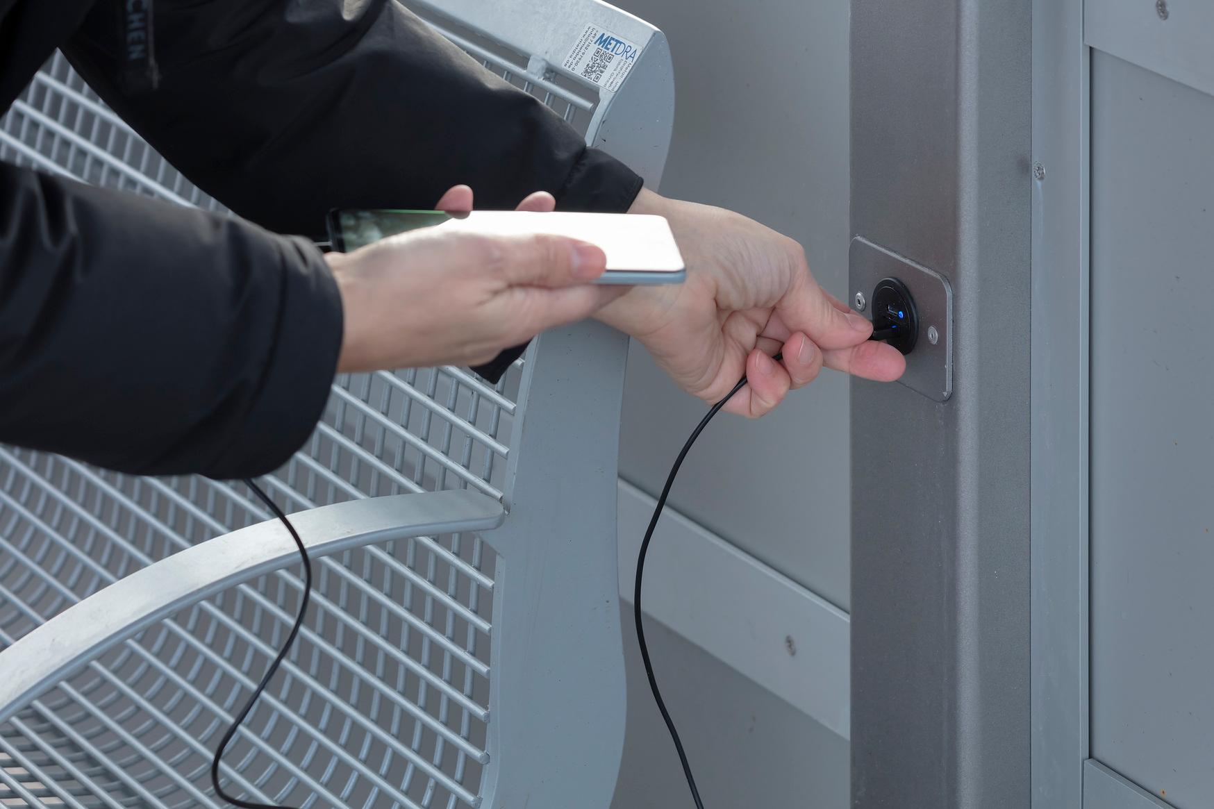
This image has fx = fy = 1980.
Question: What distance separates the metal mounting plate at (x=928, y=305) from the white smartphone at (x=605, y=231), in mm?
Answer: I get 141 mm.

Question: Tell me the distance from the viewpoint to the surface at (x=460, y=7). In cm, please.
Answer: The depth is 93.5 cm.

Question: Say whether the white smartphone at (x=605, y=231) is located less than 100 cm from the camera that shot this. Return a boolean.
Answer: true

